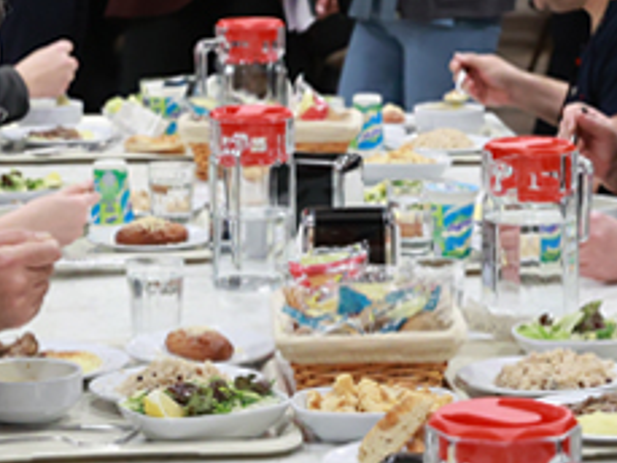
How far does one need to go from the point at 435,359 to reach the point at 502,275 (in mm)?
427

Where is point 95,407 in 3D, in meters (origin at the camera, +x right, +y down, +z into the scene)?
(-0.26, 0.21, 2.32)

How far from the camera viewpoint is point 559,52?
6.24 meters

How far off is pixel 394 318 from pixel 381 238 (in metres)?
0.40

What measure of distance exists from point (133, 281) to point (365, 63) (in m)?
2.85

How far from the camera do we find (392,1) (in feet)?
17.0

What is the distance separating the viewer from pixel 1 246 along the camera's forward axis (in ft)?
7.68

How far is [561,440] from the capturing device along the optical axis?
1465 millimetres

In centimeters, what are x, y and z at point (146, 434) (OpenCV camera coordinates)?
(-18, 23, 218)

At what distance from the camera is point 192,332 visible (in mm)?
2491

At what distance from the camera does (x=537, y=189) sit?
2693 mm

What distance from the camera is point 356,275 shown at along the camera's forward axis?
2337mm

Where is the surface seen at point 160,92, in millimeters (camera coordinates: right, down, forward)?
(-369, -349, 4712)

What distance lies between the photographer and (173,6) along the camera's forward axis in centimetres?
570

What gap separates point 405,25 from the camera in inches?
205
